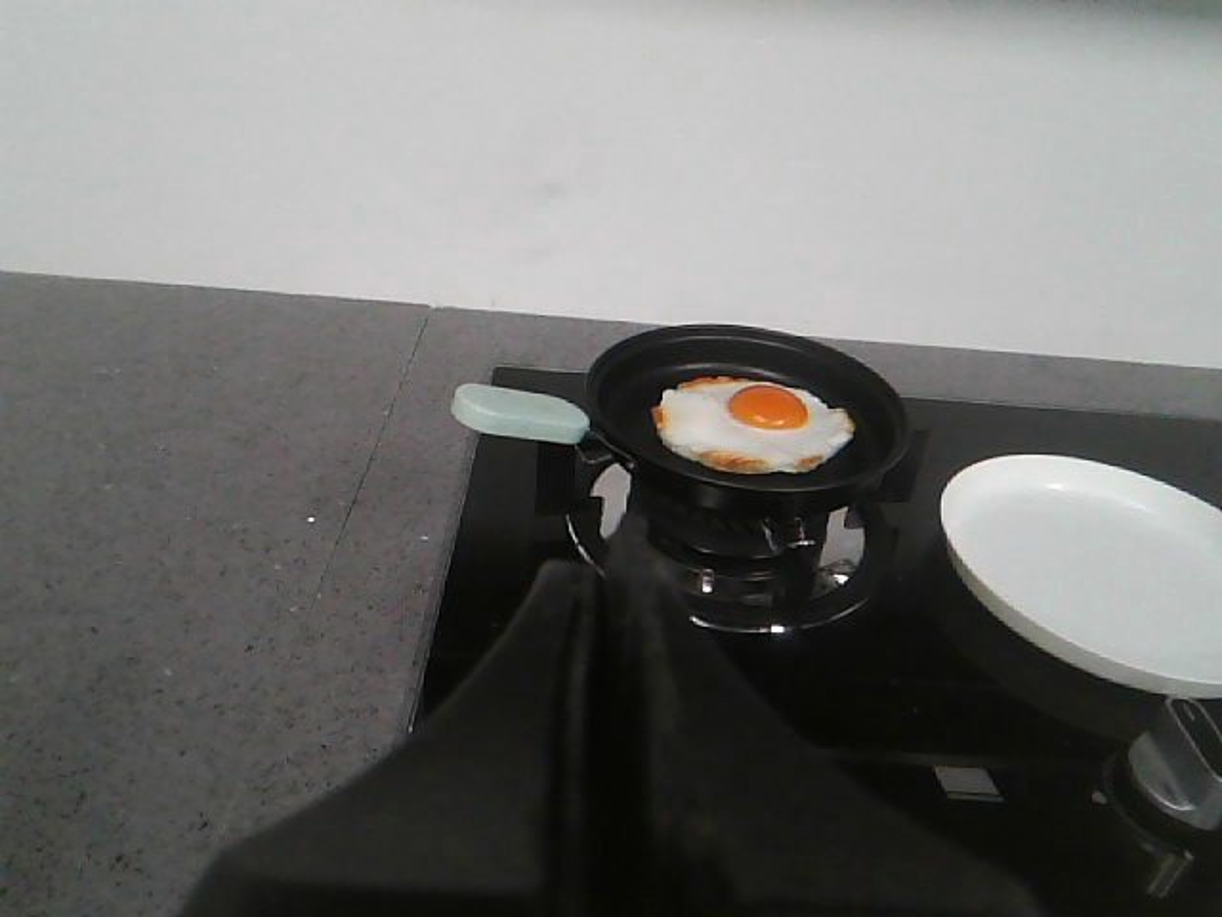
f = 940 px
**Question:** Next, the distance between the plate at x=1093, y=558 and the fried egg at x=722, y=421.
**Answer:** about 0.22m

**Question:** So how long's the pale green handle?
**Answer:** about 0.06m

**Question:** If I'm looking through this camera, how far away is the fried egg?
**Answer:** about 0.49m

